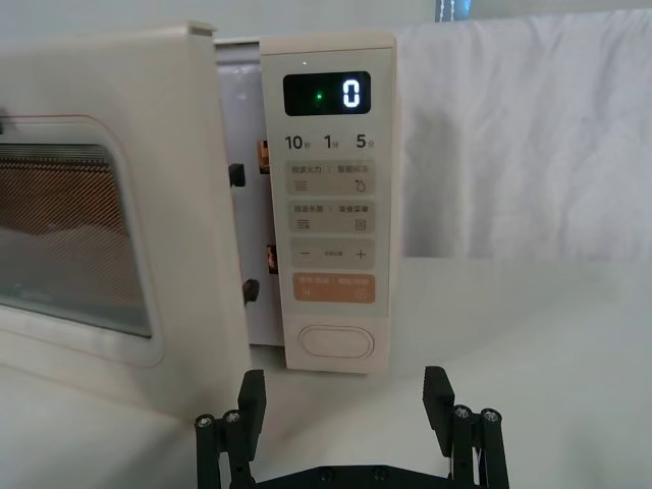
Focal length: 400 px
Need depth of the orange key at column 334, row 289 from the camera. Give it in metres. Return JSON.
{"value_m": 0.290}

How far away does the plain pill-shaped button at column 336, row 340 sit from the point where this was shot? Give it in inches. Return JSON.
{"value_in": 12.1}

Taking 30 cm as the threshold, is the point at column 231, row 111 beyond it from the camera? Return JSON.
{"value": false}

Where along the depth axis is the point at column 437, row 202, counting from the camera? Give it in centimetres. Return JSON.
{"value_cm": 62.8}

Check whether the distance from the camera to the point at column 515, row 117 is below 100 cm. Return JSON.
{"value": true}

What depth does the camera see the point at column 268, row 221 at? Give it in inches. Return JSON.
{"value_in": 11.1}

